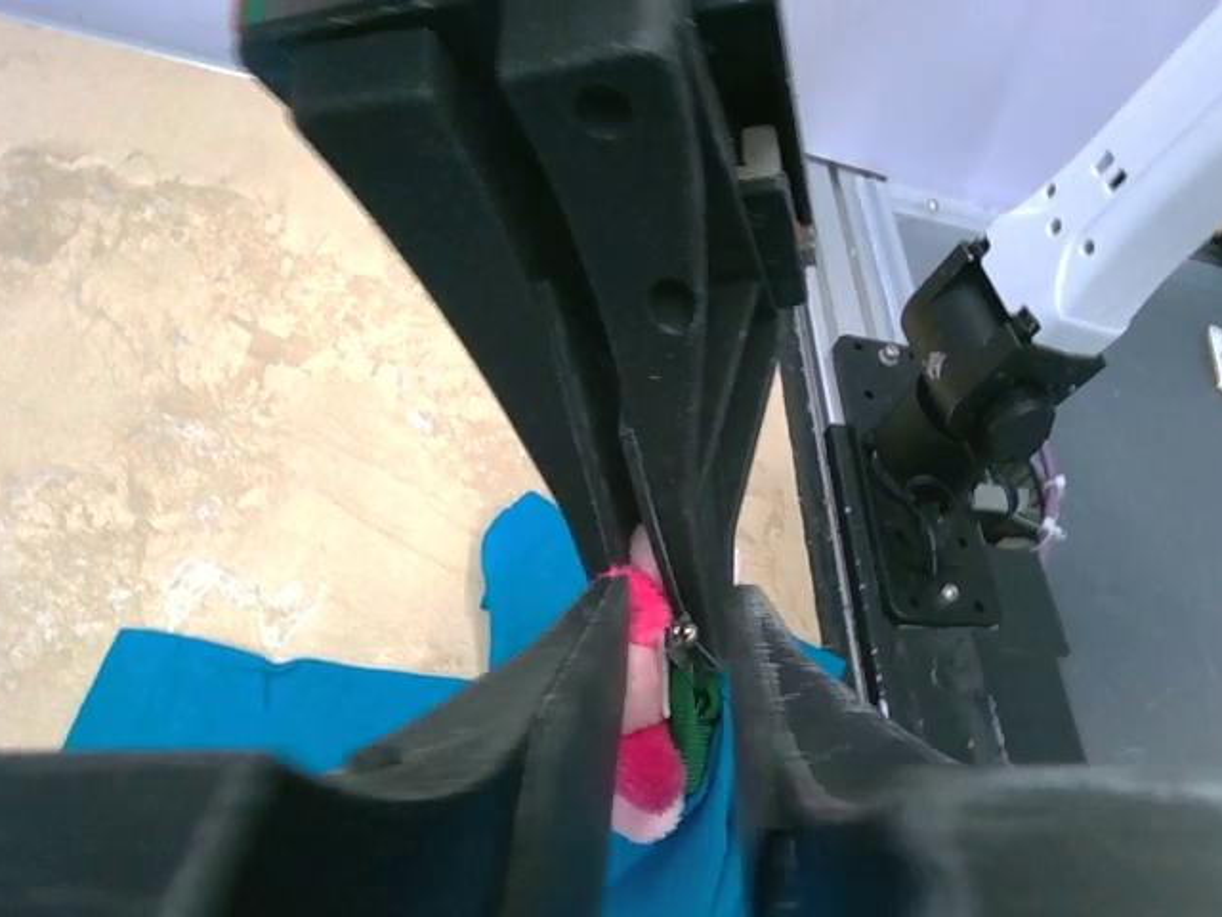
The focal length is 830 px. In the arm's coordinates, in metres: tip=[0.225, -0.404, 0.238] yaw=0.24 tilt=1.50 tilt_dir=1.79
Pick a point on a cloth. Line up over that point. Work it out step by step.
Cloth: pixel (188, 692)
Spot straight below the gripper: (670, 612)
Gap right in the image ≈ -0.138 m
Gap up in the image ≈ 0.049 m (as if seen from straight overhead; perspective puts the point's pixel below the landing spot)
Image right, in the arm's axes = (cos(yaw), sin(yaw)) = (cos(0.24), sin(0.24)) = (0.971, 0.238)
Image up, in the arm's axes = (-sin(yaw), cos(yaw)) = (-0.238, 0.971)
Move = gap right * image right + gap up * image up = -0.138 * (0.971, 0.238) + 0.049 * (-0.238, 0.971) = (-0.146, 0.015) m
Target = tip + move = (0.225, -0.404) + (-0.146, 0.015) = (0.079, -0.389) m
Distance to move = sqrt((-0.146)^2 + 0.015^2) = 0.147 m
Already lined up (within 0.02 m)? 0.147 >= 0.02, so no
